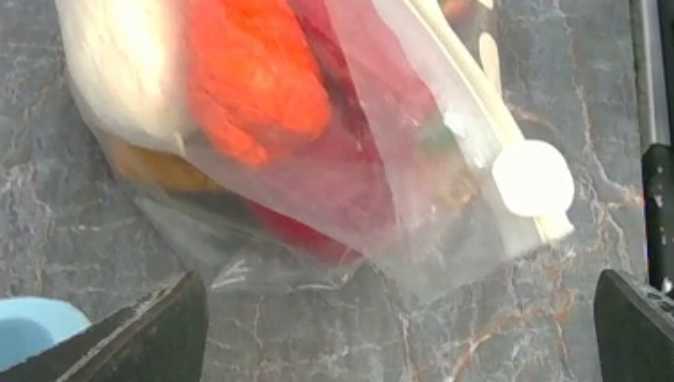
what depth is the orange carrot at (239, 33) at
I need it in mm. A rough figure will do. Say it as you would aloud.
two hundred nine millimetres
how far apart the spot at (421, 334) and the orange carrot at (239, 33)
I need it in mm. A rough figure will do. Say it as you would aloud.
one hundred forty-five millimetres
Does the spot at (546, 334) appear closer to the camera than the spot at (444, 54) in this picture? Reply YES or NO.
NO
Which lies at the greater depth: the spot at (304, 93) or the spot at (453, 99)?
the spot at (304, 93)
